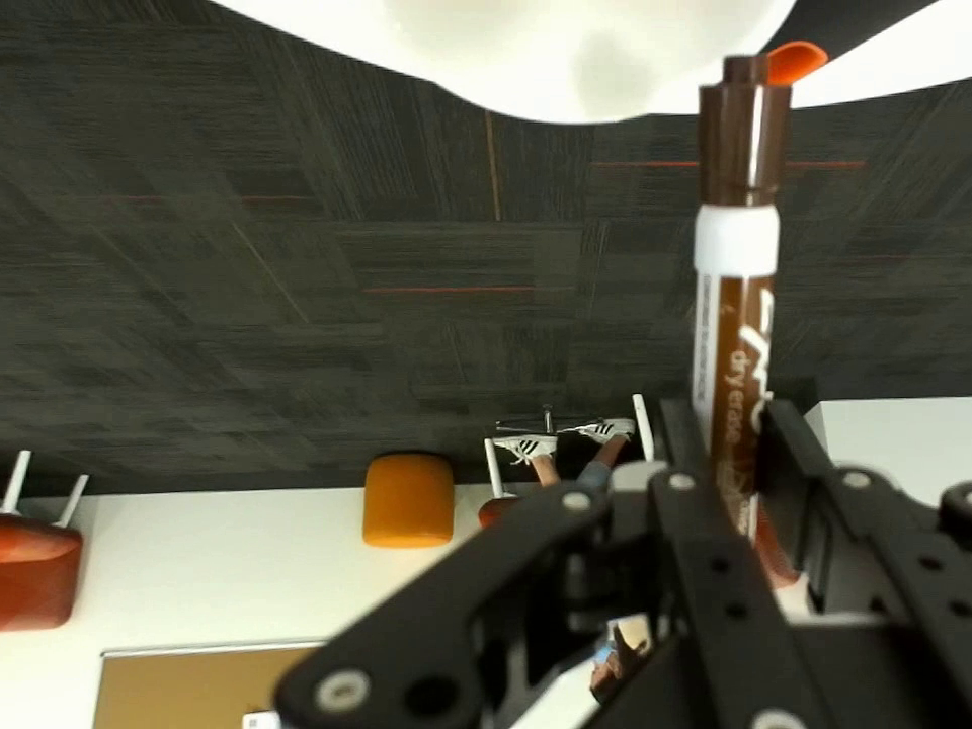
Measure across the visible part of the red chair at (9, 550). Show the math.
Actual size ≈ 79.6 cm
Opposite edges: (9, 481), (9, 631)
Size in pixels = 631 - 481 = 150 px
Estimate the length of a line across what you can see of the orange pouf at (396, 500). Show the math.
Actual size ≈ 50.2 cm
Opposite edges: (363, 500), (454, 500)
Size in pixels = 454 - 363 = 91 px
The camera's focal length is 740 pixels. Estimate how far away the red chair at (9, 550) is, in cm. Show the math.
Depth = focal length * actual size / size in pixels = 740 * 79.6 / 150 = 392.7 cm
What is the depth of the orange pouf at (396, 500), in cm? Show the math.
Depth = focal length * actual size / size in pixels = 740 * 50.2 / 91 = 408.2 cm
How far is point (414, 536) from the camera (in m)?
4.109
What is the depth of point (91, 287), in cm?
221.0
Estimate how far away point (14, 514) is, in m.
4.062
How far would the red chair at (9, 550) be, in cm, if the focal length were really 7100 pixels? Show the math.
Depth = focal length * actual size / size in pixels = 7100 * 79.6 / 150 = 3767.7 cm
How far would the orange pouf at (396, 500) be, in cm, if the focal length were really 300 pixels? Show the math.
Depth = focal length * actual size / size in pixels = 300 * 50.2 / 91 = 165.5 cm
